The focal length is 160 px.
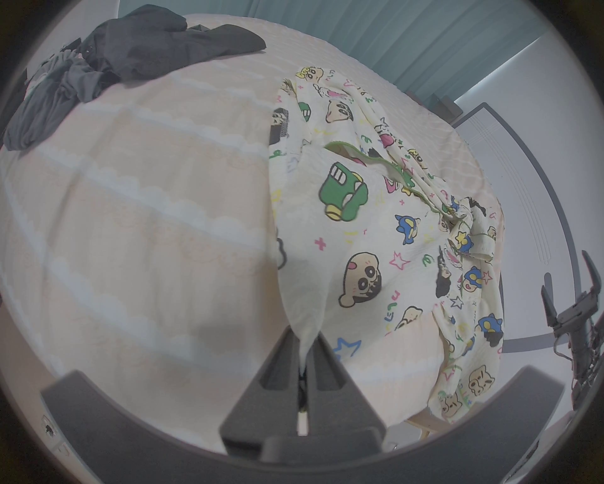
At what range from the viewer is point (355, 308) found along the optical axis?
0.11 meters

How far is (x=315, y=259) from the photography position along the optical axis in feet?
0.33

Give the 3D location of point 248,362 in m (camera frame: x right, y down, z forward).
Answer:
(-0.031, 0.071, 0.080)

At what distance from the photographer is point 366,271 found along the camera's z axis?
0.401ft

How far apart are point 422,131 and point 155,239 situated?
0.75 metres

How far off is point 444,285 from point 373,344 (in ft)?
0.42

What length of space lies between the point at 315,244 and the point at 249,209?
5.1 centimetres

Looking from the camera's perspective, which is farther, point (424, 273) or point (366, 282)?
point (424, 273)

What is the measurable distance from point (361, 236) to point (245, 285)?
0.10m

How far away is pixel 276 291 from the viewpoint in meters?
0.10

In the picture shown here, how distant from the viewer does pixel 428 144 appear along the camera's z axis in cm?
39.4

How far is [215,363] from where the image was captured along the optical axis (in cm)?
7.3

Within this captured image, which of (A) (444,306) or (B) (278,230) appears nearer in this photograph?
(B) (278,230)

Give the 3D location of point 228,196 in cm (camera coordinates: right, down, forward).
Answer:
(-5.1, -3.2, 10.5)

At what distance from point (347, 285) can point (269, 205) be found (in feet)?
0.26

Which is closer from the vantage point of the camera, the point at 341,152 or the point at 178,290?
the point at 178,290

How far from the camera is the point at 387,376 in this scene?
0.11 metres

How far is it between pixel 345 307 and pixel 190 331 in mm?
99

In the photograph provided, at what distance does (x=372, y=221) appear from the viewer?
0.14 metres

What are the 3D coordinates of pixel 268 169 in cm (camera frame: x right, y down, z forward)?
(-2.6, -5.8, 12.4)

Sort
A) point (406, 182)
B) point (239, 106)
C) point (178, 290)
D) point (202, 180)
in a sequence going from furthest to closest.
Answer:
point (406, 182) → point (239, 106) → point (202, 180) → point (178, 290)

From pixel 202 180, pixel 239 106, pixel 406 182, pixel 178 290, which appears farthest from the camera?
pixel 406 182

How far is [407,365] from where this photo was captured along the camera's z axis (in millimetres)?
122
